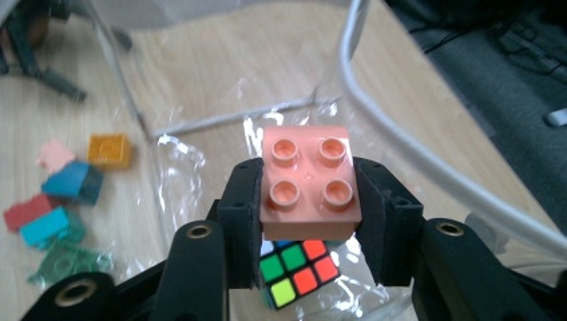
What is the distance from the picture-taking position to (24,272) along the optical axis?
0.800 feet

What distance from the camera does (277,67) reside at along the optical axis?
377 millimetres

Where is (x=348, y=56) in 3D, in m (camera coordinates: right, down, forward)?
(0.028, -0.045, 0.126)

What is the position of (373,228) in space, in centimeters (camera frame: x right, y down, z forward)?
(2.5, 1.8, 7.9)

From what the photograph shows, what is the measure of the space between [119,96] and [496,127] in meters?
1.392

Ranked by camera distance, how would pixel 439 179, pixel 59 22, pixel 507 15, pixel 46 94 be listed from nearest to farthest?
pixel 439 179
pixel 46 94
pixel 59 22
pixel 507 15

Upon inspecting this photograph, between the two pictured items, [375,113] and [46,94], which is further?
[46,94]

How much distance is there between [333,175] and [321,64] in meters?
0.323

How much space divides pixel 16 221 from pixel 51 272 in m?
0.050

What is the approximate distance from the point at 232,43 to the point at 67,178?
9.80 inches

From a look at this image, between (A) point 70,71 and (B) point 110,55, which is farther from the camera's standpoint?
(A) point 70,71

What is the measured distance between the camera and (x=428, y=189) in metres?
0.328

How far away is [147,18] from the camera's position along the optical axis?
169 mm

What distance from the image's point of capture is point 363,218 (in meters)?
0.087

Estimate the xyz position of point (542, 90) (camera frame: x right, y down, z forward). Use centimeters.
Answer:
(119.5, -32.5, 133.5)

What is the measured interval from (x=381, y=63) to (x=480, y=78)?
1.221m

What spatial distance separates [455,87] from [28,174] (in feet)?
4.784

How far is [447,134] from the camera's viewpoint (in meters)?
0.364

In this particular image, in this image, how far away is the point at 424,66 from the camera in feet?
1.356

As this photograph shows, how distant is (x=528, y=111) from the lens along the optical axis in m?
1.268

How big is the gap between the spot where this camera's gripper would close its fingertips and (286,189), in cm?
2.1

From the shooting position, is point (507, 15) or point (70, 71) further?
point (507, 15)

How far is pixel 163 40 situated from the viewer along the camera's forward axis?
37.5 cm

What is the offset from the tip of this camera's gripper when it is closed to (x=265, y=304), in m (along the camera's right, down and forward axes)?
(-0.025, 0.120, 0.143)

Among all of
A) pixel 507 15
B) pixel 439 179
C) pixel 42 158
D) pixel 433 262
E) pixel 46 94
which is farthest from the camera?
pixel 507 15

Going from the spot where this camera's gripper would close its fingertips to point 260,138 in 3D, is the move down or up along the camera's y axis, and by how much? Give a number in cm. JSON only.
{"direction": "up", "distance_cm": 3.1}

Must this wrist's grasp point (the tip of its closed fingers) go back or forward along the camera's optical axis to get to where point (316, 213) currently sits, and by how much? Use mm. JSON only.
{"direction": "back", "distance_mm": 23}
